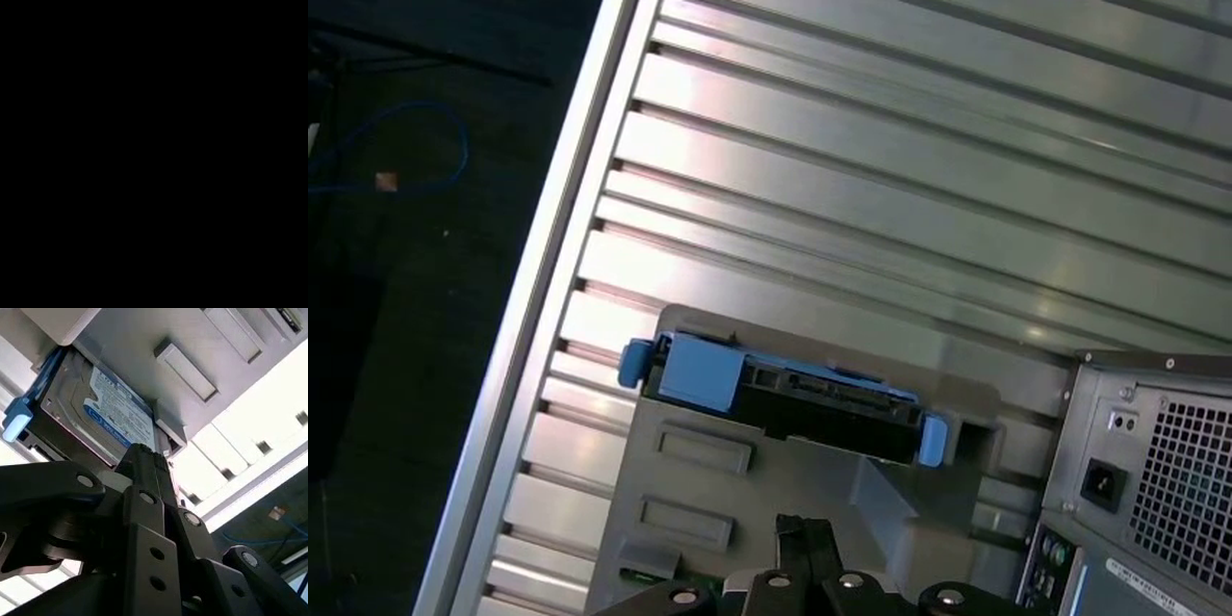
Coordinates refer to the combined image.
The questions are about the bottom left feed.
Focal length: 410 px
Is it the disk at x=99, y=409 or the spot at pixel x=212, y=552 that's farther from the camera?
It would be the disk at x=99, y=409.
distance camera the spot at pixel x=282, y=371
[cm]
It's about 35.1 cm away.
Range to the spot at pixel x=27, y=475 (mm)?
Depth: 102 mm.
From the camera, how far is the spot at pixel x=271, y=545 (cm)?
The spot at pixel x=271, y=545 sits about 155.4 cm away.
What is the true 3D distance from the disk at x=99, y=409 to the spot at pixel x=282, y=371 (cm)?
Approximately 18.1 cm.
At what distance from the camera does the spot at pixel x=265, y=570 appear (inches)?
Close to 4.5 in.
